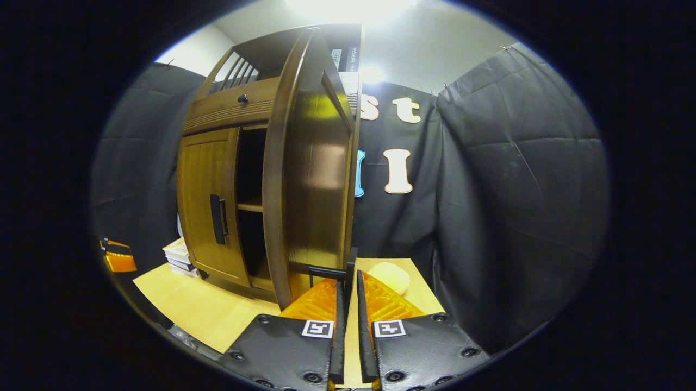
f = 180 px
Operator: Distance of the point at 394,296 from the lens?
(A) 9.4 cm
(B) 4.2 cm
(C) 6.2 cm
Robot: A
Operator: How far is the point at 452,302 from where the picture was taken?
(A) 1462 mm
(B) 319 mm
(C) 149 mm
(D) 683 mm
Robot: D
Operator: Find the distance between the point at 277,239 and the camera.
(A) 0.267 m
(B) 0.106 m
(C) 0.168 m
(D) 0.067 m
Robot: B
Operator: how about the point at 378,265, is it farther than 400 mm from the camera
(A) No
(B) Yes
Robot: B
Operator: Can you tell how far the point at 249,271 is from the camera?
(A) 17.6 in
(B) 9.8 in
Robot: A
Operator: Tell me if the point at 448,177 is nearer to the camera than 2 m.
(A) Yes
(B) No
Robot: A
